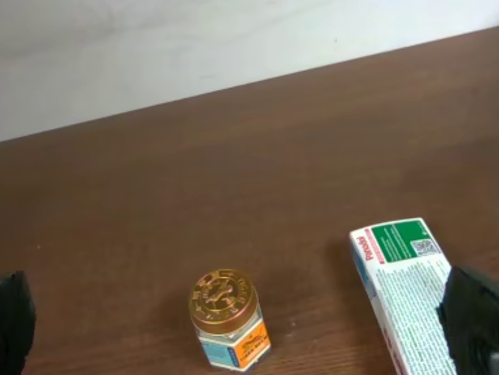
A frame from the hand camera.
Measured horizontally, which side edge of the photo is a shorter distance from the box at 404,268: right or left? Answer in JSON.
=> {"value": "right"}
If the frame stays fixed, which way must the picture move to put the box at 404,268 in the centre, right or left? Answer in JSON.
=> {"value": "left"}
